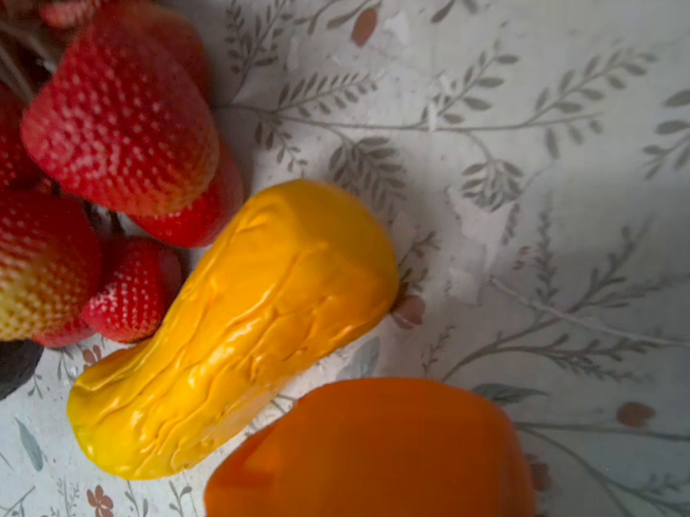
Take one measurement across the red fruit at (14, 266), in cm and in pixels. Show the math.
Physical span ≈ 3.7 cm
Opposite edges: (14, 191), (14, 339)
Span in the image = 339 − 191 = 148 px
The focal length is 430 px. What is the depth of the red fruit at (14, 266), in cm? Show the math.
Depth = focal length × physical span / span in the image = 430 × 3.7 / 148 = 10.8 cm
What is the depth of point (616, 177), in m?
0.11
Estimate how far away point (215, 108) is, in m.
0.15
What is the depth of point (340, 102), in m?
0.14
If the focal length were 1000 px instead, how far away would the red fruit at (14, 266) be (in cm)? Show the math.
Depth = focal length × physical span / span in the image = 1000 × 3.7 / 148 = 25.0 cm
